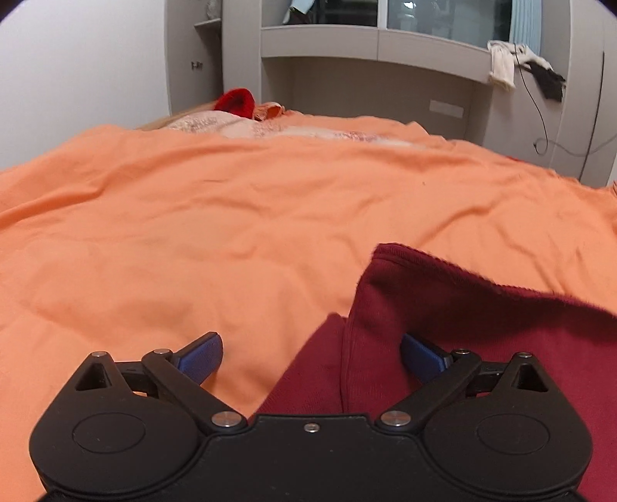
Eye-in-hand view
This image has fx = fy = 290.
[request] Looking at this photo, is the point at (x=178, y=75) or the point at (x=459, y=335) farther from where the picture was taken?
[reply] the point at (x=178, y=75)
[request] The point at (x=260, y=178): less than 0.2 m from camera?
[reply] no
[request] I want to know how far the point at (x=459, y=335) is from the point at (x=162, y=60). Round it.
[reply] 1.99 m
